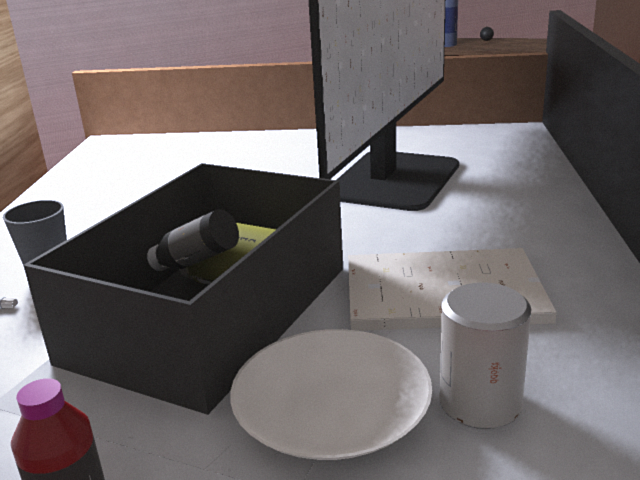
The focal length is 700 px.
Q1. How much larger is the depth of the monitor at (373, 93) than that of the bottle at (53, 436) in inches? Format: JSON
A1. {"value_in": 19.8}

Q2. closest to cam between the book at (426, 281) and the can at (484, 354)? Format: JSON
A2. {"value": "can"}

Q3. So how far away from us is the spot at pixel (53, 419) in this picture in inches? Format: JSON
A3. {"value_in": 19.4}

Q4. depth of the spot at pixel (360, 148)
I need it in inches. Format: JSON
A4. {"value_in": 38.5}

Q5. I'd like the distance from the camera to the spot at pixel (394, 74). I need it in inches. Format: JSON
A5. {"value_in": 41.8}

